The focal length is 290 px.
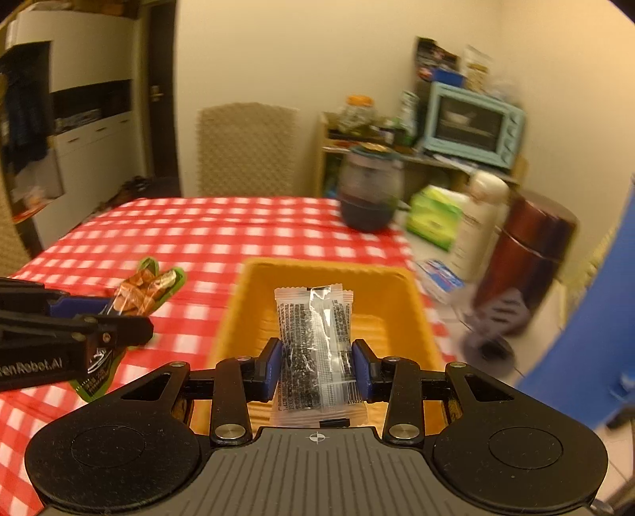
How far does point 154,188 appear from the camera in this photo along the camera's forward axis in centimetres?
274.5

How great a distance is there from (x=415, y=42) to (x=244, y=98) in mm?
875

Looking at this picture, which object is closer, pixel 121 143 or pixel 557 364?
pixel 557 364

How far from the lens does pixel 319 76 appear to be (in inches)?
45.67

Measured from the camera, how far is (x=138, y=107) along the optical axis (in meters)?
2.345

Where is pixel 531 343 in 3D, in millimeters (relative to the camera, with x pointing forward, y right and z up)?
(360, 332, -107)

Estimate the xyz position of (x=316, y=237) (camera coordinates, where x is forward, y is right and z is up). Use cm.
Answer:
(55.3, 0.1, 6.7)

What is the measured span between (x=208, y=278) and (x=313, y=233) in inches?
8.85

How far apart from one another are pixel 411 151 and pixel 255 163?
657mm

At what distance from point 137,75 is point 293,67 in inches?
90.16

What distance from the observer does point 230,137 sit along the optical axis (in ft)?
3.673

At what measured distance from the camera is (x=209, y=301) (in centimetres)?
39.5

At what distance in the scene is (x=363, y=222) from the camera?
22.37 inches

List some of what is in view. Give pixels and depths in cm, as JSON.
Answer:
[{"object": "red-and-white checked tablecloth", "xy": [238, 234], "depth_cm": 54.4}, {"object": "orange plastic bin", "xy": [417, 314], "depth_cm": 31.4}]

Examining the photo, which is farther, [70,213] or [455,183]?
[70,213]

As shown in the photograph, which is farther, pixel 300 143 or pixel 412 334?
pixel 300 143

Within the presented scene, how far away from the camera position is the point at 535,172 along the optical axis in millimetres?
940

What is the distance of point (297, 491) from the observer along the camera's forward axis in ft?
0.134
